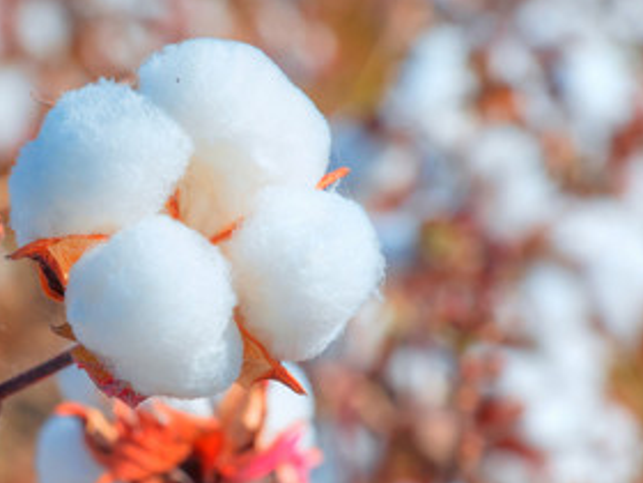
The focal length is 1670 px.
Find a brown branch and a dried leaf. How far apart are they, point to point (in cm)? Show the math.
Brown branch: pixel (31, 376), depth ≈ 31.0 cm
Dried leaf: pixel (58, 258), depth ≈ 30.1 cm
Offset across the image ≈ 2.2 cm
Depth offset = 31.0 − 30.1 = 0.9 cm
Total distance = √(offset across the image² + depth offset²) = √(2.2² + 0.9²) = 2.4 cm
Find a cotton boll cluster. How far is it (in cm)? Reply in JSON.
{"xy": [212, 228], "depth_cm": 30.8}
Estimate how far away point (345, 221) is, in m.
0.297
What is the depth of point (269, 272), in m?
0.294
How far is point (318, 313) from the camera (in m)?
0.295
